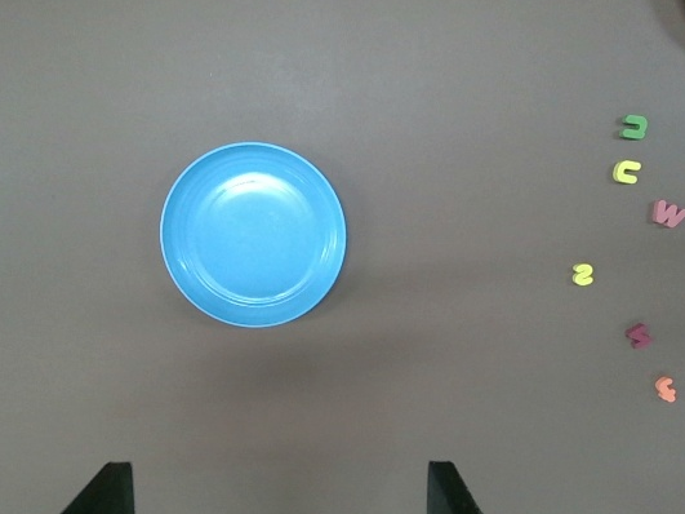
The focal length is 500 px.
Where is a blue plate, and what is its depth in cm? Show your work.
Location: (253, 231)
Endpoints: (160, 234), (345, 234)
Size in the image = 345 - 160 = 185 px
Actual size ≈ 19.6 cm
Distance from the camera = focal length * actual size / size in the image = 500 * 19.6 / 185 = 53.0 cm
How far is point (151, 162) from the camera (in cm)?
53.6
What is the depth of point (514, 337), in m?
0.583
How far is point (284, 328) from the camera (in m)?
0.577
